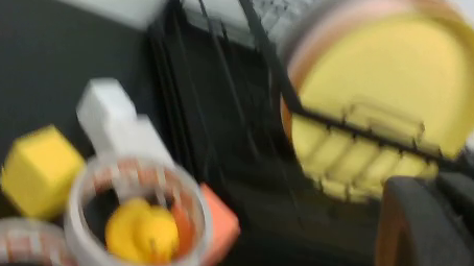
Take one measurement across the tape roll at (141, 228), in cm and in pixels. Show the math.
True span ≈ 9.3 cm
Edges: (64, 225), (212, 232)
Span in the image = √((212 - 64)² + (232 - 225)²) = 148 px
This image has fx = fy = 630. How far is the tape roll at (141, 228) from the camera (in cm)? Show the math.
Distance = focal length · true span / span in the image = 630 · 9.3 / 148 = 39.6 cm
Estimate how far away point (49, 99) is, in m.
0.518
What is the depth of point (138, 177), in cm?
43.7
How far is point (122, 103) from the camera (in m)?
0.500
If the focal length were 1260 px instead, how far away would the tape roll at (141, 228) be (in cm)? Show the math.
Distance = focal length · true span / span in the image = 1260 · 9.3 / 148 = 79.2 cm
